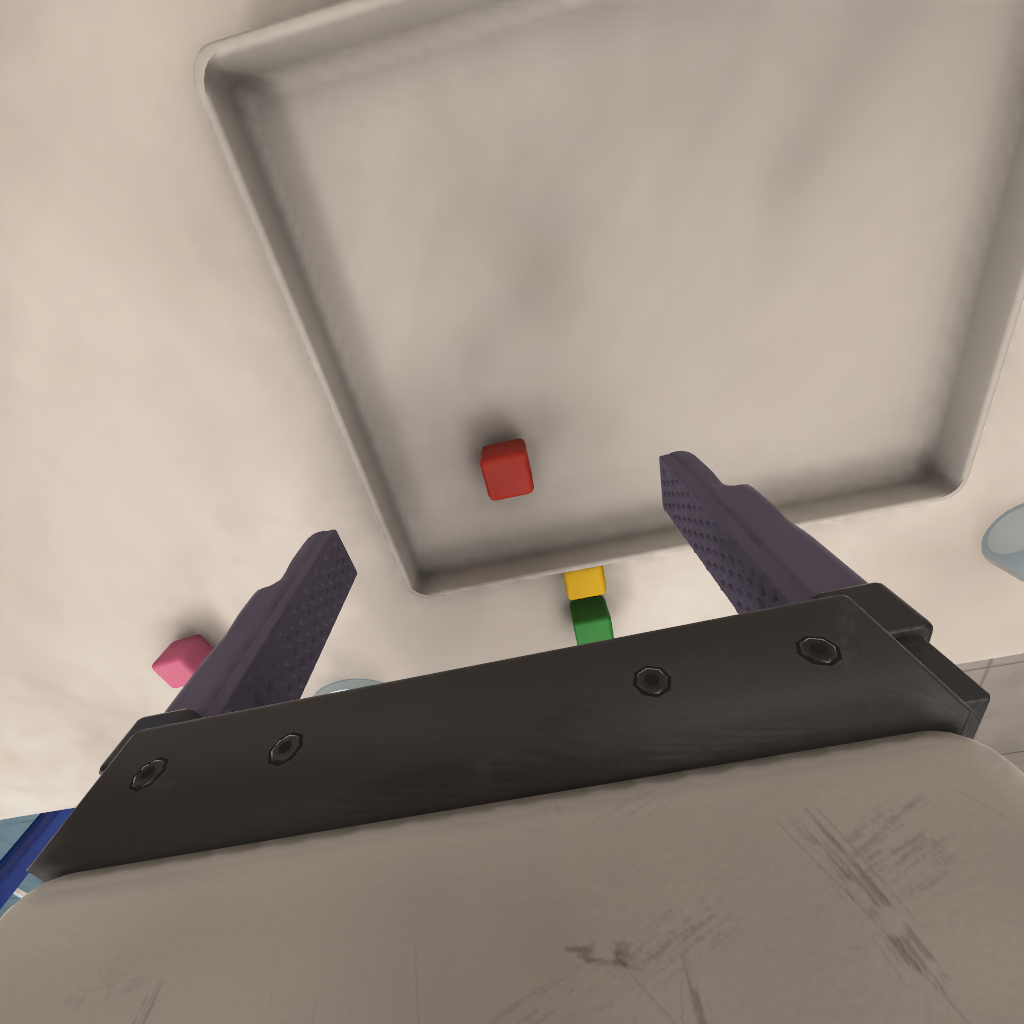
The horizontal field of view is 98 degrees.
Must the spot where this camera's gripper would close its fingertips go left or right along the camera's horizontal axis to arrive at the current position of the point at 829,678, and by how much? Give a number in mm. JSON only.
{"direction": "right", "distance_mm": 41}

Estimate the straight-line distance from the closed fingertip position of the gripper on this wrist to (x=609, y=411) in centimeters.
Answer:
9.2

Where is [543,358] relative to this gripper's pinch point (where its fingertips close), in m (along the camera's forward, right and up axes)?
(0.046, 0.019, 0.071)

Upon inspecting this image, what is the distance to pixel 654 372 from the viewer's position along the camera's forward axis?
0.20m

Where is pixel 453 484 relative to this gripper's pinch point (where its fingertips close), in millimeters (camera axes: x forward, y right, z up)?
(74, -26, 16)

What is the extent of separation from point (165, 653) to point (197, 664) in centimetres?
2.0

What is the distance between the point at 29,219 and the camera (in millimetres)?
173

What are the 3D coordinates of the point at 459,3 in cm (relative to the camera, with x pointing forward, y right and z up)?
(13.7, -1.6, 15.8)

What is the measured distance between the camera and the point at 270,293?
0.19 meters

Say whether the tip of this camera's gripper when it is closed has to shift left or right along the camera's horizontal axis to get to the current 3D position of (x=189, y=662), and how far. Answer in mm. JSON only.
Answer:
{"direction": "left", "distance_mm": 187}

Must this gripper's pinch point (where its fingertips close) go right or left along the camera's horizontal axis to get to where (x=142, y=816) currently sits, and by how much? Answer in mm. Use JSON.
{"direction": "left", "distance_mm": 43}

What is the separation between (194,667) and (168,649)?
2.2 cm

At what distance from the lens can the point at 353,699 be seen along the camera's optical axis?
66 mm

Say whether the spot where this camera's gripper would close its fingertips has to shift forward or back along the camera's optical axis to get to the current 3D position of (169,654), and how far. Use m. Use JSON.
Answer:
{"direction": "forward", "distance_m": 0.111}

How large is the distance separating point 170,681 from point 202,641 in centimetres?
2.7

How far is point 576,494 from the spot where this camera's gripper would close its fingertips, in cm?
8.8

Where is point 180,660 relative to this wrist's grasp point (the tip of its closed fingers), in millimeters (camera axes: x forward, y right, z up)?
(106, -190, -85)

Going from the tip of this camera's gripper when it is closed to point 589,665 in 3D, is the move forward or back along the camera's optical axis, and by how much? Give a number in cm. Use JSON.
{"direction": "back", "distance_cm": 9.2}

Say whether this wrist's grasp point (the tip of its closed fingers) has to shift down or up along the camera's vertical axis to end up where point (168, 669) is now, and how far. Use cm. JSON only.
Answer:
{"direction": "down", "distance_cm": 9.1}

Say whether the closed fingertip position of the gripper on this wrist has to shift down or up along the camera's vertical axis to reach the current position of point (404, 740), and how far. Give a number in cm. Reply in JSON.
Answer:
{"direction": "down", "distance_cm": 2.8}
